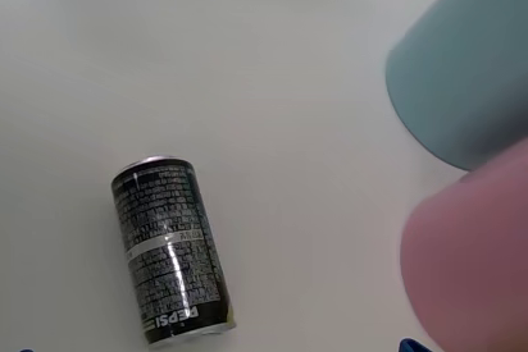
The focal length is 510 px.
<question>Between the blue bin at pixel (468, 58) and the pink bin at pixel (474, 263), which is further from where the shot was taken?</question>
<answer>the blue bin</answer>
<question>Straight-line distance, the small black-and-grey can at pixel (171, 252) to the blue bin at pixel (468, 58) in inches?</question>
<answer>10.6 in</answer>
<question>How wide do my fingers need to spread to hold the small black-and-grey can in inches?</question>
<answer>2.0 in</answer>
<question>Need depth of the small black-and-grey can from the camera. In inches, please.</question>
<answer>10.7 in</answer>
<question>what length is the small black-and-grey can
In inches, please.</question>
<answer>4.0 in</answer>
